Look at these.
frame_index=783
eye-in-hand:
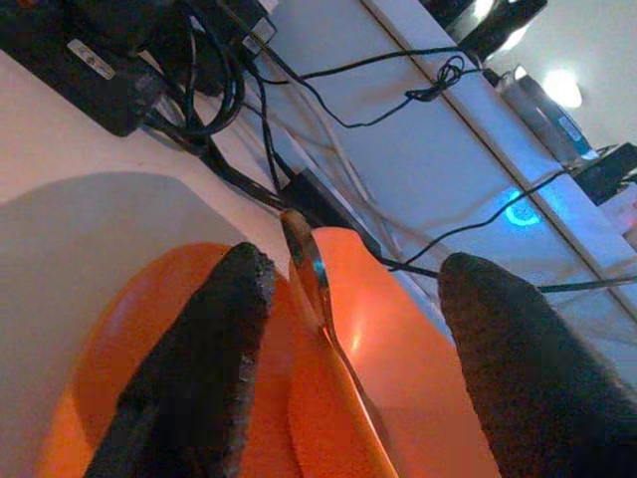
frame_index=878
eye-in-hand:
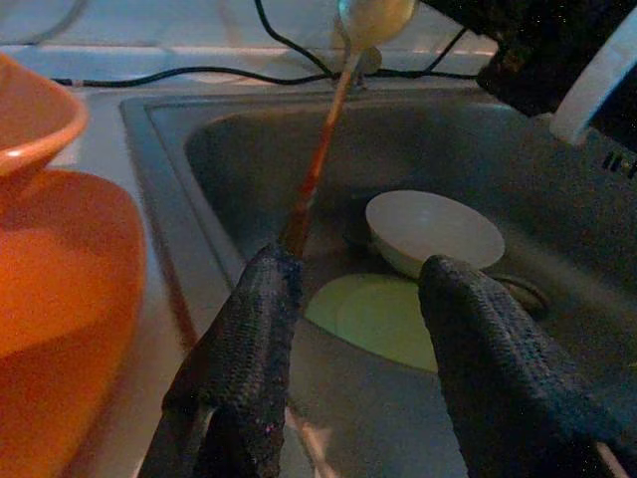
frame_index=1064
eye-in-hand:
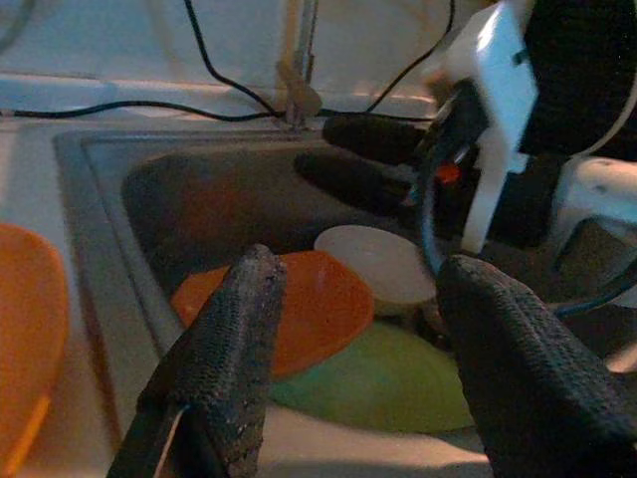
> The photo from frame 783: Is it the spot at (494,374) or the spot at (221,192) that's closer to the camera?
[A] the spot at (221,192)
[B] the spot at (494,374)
B
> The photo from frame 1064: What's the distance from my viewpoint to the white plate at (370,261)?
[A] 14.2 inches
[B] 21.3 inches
B
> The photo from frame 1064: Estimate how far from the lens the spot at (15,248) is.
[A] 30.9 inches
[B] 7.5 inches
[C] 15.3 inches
B
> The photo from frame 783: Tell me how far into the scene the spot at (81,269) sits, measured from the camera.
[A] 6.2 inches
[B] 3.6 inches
A
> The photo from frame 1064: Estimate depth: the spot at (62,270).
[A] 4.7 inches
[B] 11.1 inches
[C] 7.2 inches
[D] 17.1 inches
C
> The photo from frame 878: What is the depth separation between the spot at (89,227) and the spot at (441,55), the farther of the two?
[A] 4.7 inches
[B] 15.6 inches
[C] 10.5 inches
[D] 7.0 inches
B
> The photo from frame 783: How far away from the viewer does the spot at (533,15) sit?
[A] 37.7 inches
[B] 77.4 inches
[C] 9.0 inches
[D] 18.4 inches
D
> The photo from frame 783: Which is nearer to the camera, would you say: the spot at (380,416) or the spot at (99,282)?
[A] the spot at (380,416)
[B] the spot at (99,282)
B
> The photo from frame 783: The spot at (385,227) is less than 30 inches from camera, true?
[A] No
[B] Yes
B
